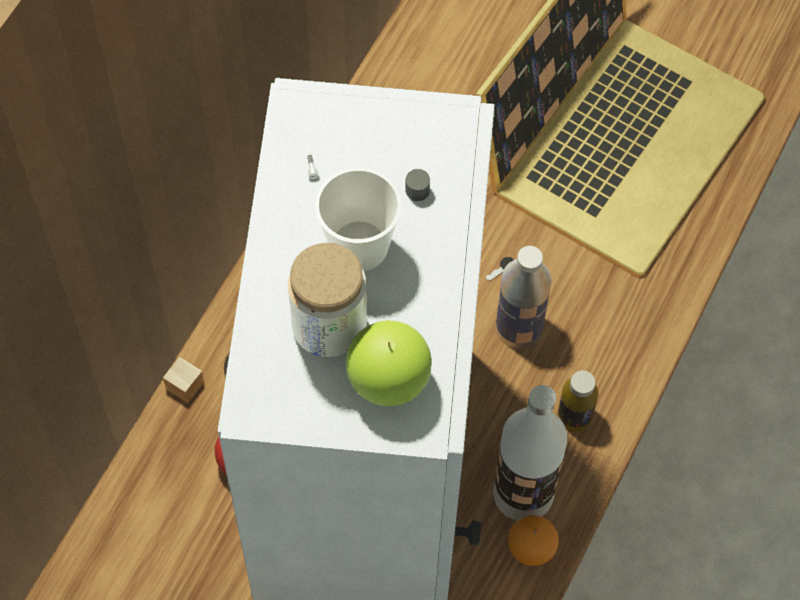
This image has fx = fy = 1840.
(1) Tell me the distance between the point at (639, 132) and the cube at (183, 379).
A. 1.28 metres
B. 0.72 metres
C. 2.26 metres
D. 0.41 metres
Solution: B
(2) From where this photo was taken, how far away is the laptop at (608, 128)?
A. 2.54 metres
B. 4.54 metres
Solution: A
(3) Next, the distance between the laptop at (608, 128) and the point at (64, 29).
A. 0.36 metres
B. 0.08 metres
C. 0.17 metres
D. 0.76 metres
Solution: D
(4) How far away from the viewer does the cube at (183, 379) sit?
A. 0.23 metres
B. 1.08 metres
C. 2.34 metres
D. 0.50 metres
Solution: C
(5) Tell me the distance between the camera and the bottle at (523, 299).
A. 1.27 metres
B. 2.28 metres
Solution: B
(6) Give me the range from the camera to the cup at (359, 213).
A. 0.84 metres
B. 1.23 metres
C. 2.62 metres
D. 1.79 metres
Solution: D
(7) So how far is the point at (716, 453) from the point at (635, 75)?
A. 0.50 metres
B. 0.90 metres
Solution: B
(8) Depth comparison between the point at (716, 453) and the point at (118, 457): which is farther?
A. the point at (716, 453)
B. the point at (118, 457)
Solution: A
